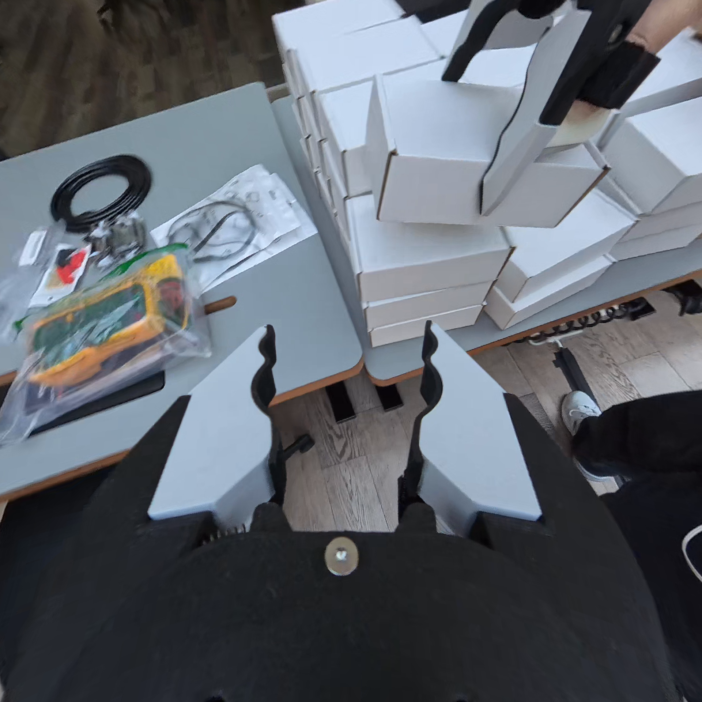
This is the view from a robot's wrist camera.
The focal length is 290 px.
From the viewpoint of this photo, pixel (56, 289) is 49 cm away.
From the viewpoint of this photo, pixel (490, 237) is 30 cm away.
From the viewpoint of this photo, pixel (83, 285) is 50 cm away.
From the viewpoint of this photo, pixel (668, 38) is 14 cm away.
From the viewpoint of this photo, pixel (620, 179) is 36 cm away.
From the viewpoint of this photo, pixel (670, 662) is 28 cm away.
